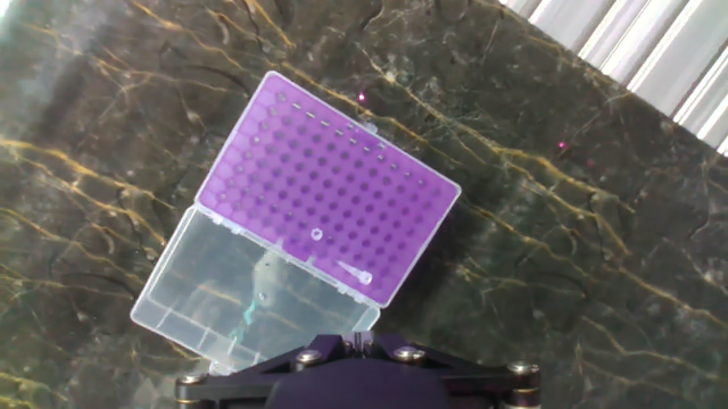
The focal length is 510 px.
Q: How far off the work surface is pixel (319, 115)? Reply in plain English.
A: Its height is 45 millimeters.
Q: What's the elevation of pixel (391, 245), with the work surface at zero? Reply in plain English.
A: Its height is 45 millimeters.
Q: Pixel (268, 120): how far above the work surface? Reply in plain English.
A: It's 44 millimeters up.
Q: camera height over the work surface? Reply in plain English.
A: It's 321 millimeters up.
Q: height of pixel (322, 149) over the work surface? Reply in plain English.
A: Its height is 45 millimeters.
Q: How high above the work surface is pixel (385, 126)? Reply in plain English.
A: It's 0 millimeters up.
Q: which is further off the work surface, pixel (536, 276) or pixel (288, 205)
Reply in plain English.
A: Pixel (288, 205) is higher.
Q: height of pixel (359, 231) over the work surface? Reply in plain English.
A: Its height is 45 millimeters.
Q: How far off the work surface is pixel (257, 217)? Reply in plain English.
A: Its height is 45 millimeters.
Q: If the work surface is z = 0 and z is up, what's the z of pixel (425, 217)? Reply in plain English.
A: It's 45 millimeters up.
